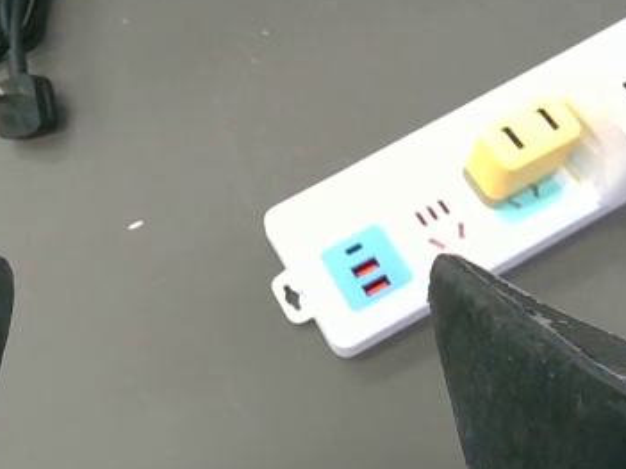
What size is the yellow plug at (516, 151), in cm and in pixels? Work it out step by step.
Real size ≈ 5.3 cm
Edge pixels: (469, 177), (577, 119)
Size in the image = sqrt((577 - 469)^2 + (177 - 119)^2) = 123 px
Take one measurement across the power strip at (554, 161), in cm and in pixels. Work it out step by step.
Real size ≈ 8.2 cm
Edge pixels: (512, 81), (588, 224)
Size in the image = sqrt((588 - 512)^2 + (224 - 81)^2) = 162 px
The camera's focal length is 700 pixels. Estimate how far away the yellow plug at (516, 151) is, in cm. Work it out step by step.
Distance = focal length * real size / size in the image = 700 * 5.3 / 123 = 30.2 cm
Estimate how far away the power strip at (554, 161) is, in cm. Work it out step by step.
Distance = focal length * real size / size in the image = 700 * 8.2 / 162 = 35.4 cm
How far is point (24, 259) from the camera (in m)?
0.392
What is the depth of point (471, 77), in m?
0.399
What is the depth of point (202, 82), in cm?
42.3
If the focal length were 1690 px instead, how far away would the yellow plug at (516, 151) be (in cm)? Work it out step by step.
Distance = focal length * real size / size in the image = 1690 * 5.3 / 123 = 72.8 cm
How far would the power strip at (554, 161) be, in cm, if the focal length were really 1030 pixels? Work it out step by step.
Distance = focal length * real size / size in the image = 1030 * 8.2 / 162 = 52.1 cm
